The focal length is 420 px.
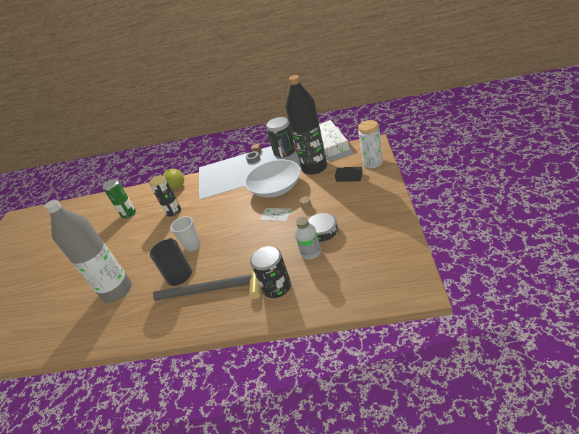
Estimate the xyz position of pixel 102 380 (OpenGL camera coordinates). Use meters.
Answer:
(-0.920, -0.803, -2.067)

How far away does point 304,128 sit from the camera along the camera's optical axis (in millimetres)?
1255

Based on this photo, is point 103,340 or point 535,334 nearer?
point 103,340

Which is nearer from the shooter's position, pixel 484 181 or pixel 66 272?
pixel 66 272

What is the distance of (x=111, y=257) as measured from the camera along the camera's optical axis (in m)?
1.088

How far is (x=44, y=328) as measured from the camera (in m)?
1.111

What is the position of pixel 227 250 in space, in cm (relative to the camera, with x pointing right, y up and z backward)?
(-17.4, -9.4, -117.9)

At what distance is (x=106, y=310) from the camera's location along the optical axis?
1.109 metres

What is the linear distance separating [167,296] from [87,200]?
717 mm

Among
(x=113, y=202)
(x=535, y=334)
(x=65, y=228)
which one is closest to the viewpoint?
(x=65, y=228)

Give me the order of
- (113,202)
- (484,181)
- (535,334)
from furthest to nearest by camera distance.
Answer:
(484,181), (535,334), (113,202)

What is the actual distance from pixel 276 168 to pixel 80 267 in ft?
2.153

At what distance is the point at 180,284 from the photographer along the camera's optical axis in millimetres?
1119

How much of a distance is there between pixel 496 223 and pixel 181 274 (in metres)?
1.802

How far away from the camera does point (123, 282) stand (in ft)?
3.693

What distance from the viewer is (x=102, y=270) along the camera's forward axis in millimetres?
1065

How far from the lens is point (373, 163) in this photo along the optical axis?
1.294 meters

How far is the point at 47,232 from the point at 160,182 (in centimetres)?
51.3

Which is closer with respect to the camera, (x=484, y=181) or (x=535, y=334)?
(x=535, y=334)

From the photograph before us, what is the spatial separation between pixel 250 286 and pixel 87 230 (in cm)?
41.4

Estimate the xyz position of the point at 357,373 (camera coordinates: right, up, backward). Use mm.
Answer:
(288, -668, -1792)

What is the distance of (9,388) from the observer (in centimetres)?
215.8

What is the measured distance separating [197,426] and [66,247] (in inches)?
44.78
